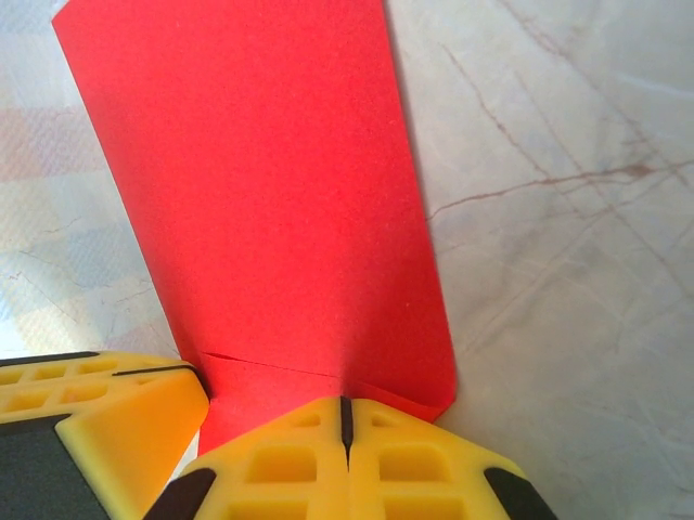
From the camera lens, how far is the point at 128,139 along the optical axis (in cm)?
11.5

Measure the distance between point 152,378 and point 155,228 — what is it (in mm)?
43

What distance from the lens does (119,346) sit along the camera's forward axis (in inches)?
6.59

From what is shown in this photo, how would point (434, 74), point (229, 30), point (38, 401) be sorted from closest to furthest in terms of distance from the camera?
point (434, 74)
point (229, 30)
point (38, 401)

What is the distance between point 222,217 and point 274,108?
31mm

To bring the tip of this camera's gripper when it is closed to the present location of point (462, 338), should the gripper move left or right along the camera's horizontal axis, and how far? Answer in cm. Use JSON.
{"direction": "right", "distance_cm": 1.9}

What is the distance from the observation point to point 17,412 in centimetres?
10.0

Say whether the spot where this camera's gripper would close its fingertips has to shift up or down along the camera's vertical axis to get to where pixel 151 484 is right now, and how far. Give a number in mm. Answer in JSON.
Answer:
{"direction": "down", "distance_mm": 23}

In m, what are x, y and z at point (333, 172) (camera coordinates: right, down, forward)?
(-0.002, -0.016, 0.077)

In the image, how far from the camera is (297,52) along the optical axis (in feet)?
0.240

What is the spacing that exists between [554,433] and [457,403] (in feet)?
0.053

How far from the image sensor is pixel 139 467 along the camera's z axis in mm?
107

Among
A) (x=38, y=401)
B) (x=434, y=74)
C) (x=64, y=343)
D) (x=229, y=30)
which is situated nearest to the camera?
(x=434, y=74)

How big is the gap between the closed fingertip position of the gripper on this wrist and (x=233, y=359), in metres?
0.041

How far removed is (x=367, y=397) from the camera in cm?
9.0

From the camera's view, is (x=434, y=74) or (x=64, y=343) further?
(x=64, y=343)

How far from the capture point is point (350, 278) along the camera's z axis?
0.082 metres

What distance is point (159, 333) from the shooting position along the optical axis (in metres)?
0.142

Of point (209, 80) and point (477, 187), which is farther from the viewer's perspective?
point (209, 80)

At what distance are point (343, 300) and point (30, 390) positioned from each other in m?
0.089

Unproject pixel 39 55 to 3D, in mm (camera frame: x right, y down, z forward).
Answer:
(-93, -64, 130)

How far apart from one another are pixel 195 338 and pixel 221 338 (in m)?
0.014

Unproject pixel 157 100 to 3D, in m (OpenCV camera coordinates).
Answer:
(-0.044, -0.039, 0.101)

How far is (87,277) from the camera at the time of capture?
0.541 ft

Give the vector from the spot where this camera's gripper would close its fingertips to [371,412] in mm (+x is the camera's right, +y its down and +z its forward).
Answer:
(4, -6, -11)

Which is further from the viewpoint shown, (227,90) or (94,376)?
(94,376)
